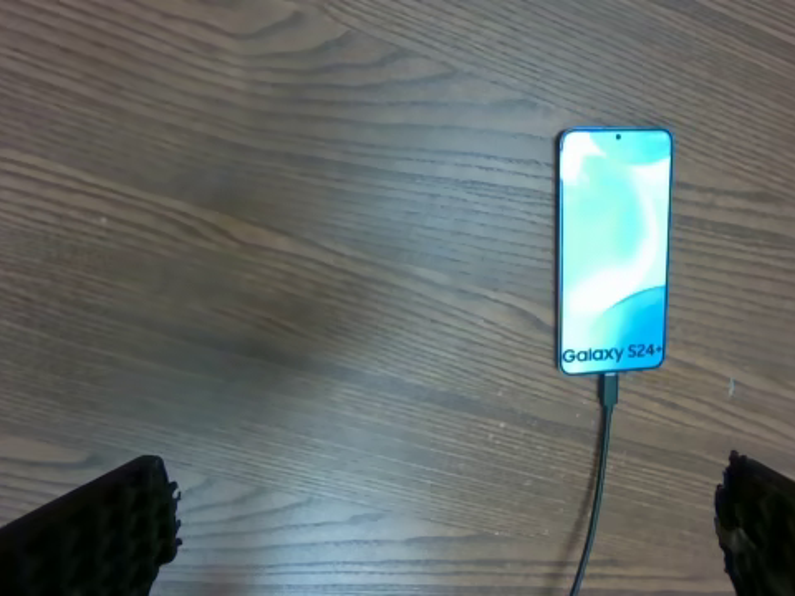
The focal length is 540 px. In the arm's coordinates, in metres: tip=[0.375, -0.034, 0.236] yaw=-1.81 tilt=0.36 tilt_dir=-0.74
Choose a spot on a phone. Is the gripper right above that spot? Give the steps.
Phone: pixel (616, 159)
Where the gripper would land: (359, 296)
Gap right in the picture ≈ 0.158 m
Gap up in the picture ≈ 0.085 m
Picture right, in the arm's axes = (cos(yaw), sin(yaw)) = (cos(-1.81), sin(-1.81)) = (-0.237, -0.972)
Picture up, in the arm's axes = (-sin(yaw), cos(yaw)) = (0.972, -0.237)
Move = gap right × picture right + gap up × picture up = 0.158 × (-0.237, -0.972) + 0.085 × (0.972, -0.237) = (0.045, -0.174) m
Target = tip + move = (0.375, -0.034) + (0.045, -0.174) = (0.420, -0.208) m
Length of the move = √(0.045² + (-0.174)²) = 0.180 m
Lined up (within 0.02 m)? 0.180 ≥ 0.02, so no
